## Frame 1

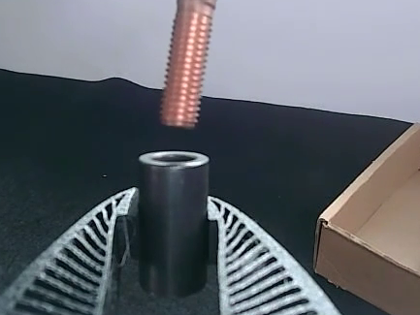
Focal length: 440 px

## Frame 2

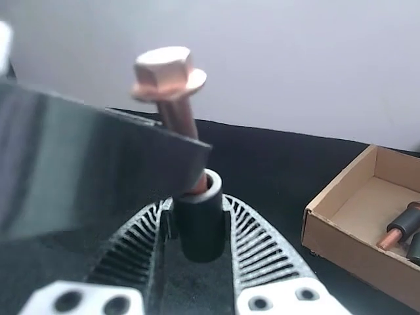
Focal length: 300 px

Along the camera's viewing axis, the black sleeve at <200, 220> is 11.2 cm out.
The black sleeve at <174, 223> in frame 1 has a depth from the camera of 11.7 cm.
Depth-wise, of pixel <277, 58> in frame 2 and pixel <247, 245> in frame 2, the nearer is pixel <247, 245> in frame 2.
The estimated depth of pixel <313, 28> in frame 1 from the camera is 41.7 cm.
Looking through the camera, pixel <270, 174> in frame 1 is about 36.4 cm away.
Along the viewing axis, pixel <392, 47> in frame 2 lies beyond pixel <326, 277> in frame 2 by 12.1 cm.
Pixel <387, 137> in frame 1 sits 41.4 cm from the camera.
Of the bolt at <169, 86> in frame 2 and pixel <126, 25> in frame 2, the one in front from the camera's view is the bolt at <169, 86> in frame 2.
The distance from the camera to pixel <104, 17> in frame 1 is 48.0 cm.
